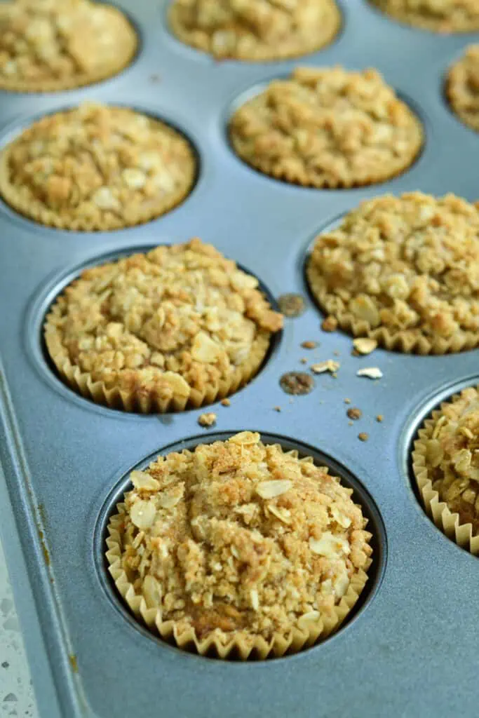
### Give your best guess for how wide the muffin pan cavity near (287, 446) is. (in metres) Tell me briefly.
That'd be about 0.073 m.

### How far should the jaws open to grab the muffin near (240, 550)? (in metres) Tell me briefly.
0.063 m wide.

### Is the paper muffin liner near (217, 637) farther from the camera than the muffin pan cavity near (287, 446), or is it the other way around? Tell me briefly.
The muffin pan cavity lies farther out.

